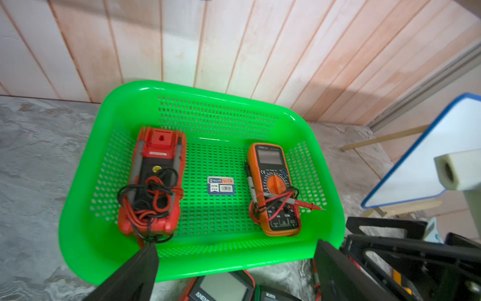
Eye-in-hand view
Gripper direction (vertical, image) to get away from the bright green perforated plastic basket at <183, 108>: down.
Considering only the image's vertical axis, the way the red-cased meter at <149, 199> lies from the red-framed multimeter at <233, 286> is up.
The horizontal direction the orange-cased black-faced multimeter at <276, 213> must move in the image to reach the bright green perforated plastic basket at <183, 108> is left.
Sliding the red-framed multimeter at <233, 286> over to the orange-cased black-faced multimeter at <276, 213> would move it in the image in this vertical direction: up.
